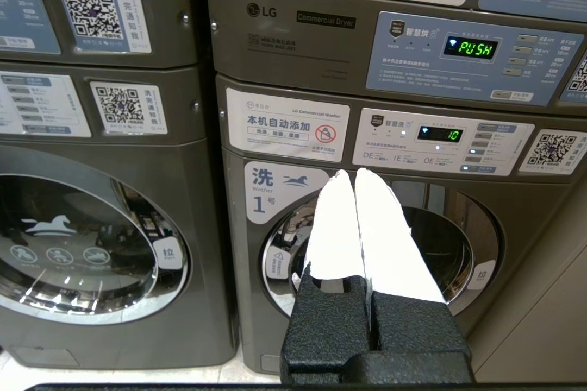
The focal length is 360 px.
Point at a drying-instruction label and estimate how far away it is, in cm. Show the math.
Position in the image: (282, 126)
Edge pixels: (228, 118), (345, 135)
Span in the image = √((345 - 228)² + (135 - 118)²) = 118 px
Real span ≈ 18.8 cm
Depth = focal length · real span / span in the image = 360 · 18.8 / 118 = 57.4 cm
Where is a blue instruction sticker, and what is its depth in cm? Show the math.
Position in the image: (106, 20)
Edge pixels: (70, 26), (147, 26)
Span in the image = 147 - 70 = 77 px
Real span ≈ 9.9 cm
Depth = focal length · real span / span in the image = 360 · 9.9 / 77 = 46.3 cm
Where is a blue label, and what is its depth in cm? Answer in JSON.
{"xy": [12, 22], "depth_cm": 45.9}
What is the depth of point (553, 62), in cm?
48.9
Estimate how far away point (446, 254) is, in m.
0.785
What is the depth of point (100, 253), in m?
0.774
